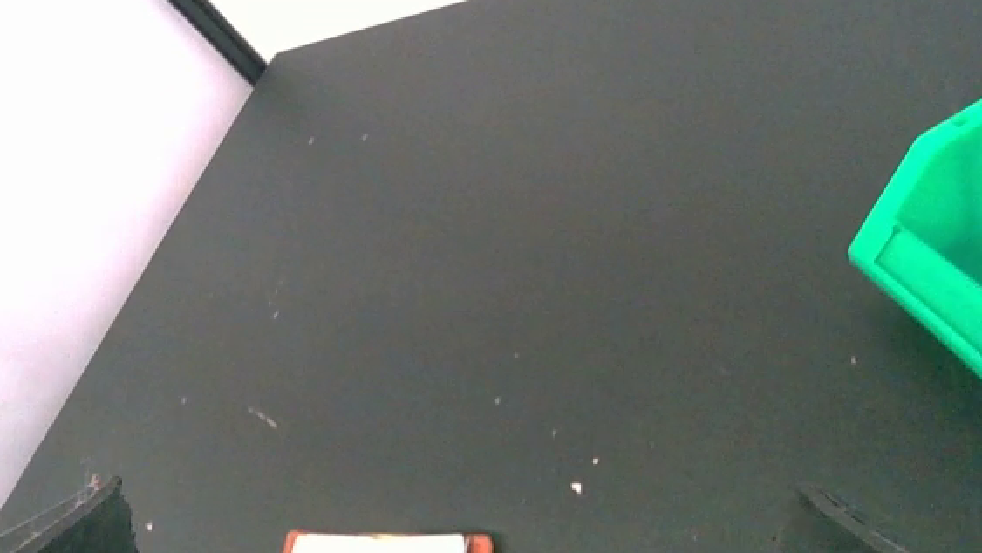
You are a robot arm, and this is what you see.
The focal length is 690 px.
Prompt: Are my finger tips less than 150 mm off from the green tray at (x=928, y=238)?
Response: no

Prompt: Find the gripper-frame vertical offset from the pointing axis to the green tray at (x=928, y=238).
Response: down: 49 mm

